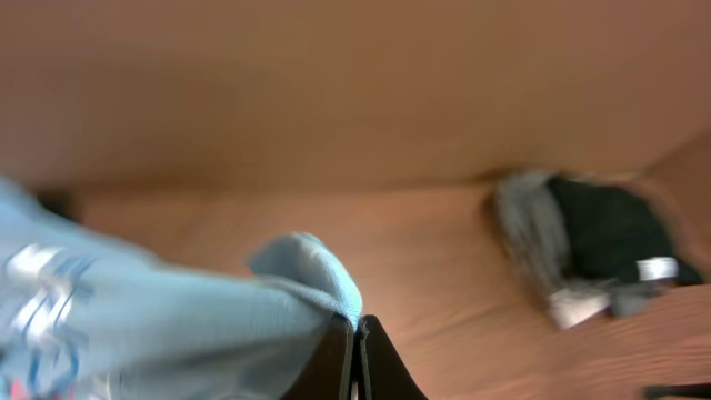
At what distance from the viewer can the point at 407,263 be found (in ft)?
2.152

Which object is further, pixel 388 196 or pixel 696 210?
pixel 696 210

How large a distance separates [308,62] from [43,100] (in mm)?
276

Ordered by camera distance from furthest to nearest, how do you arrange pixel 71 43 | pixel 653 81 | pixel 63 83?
1. pixel 653 81
2. pixel 63 83
3. pixel 71 43

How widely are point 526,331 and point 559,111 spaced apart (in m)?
0.389

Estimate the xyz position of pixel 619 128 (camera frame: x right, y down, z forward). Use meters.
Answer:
(0.525, -0.145, 0.713)

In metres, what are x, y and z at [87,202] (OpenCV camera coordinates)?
(-0.408, 0.003, 0.542)

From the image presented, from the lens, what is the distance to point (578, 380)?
614 mm

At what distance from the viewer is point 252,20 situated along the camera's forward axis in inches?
13.39

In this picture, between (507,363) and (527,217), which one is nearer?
(507,363)

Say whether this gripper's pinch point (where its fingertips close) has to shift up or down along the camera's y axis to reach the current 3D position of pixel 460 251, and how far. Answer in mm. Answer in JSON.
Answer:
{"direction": "down", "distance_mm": 64}

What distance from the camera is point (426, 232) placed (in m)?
0.703

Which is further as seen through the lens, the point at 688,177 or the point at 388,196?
the point at 688,177

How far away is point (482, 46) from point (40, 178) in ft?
1.957

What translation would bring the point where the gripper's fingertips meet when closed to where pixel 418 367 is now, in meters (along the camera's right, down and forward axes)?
(0.097, 0.225, 0.465)

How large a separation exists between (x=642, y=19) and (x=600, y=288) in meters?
0.415

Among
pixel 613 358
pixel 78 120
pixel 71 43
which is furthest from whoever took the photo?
pixel 613 358

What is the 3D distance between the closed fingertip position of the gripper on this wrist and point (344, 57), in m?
0.366

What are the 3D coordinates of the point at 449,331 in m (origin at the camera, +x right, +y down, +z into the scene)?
(0.156, 0.220, 0.605)

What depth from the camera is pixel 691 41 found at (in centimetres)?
53.2

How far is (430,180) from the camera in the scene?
2.381ft

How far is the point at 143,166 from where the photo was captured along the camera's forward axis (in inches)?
19.38

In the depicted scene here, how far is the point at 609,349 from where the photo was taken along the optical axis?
66.2 cm

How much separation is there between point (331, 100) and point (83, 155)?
0.320m

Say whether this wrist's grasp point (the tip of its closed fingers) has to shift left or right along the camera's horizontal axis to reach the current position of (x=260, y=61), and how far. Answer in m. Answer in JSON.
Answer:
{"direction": "left", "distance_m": 0.101}

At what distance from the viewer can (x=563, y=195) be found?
0.653m

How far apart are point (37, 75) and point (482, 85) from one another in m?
0.510
